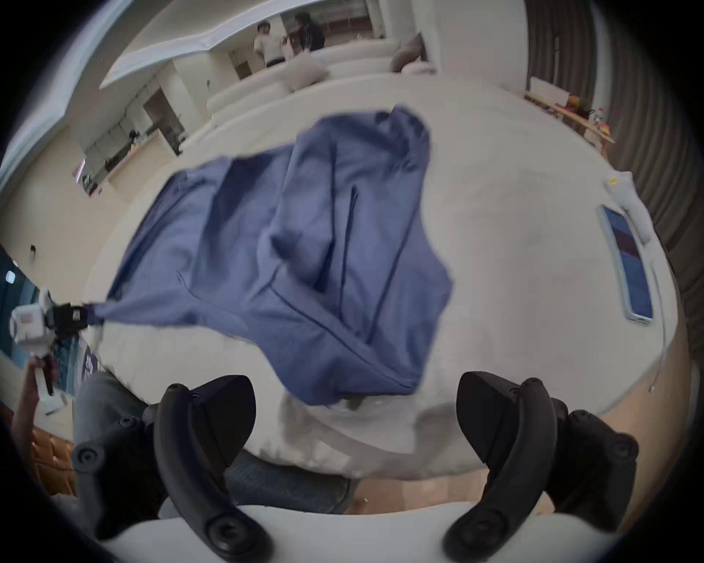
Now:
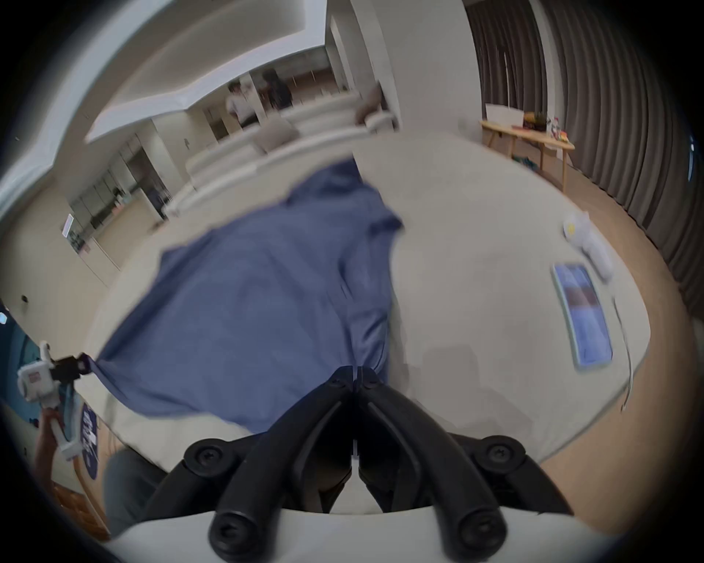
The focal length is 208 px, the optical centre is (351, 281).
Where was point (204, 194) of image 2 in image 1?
[223, 128]
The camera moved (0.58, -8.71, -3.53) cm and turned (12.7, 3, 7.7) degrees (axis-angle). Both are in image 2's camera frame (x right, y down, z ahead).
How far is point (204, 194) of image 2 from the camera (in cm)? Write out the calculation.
Match in image 1: (223, 128)
Lens distortion: too large to triangulate
Estimated depth ≈ 171.0 cm
